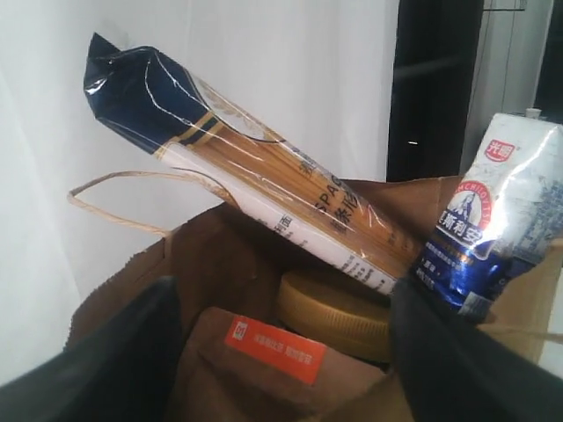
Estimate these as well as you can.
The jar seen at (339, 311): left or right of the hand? right
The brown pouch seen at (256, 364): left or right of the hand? left
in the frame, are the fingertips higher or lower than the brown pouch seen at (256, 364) higher
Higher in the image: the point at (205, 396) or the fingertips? the fingertips
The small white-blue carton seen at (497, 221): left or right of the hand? right
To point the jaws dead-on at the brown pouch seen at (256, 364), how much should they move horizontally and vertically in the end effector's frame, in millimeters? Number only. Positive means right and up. [-13, -74]
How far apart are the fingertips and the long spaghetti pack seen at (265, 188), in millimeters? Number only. 103
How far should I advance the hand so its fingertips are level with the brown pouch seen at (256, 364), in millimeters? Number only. 60
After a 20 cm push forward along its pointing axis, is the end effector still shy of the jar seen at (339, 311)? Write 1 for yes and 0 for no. 0
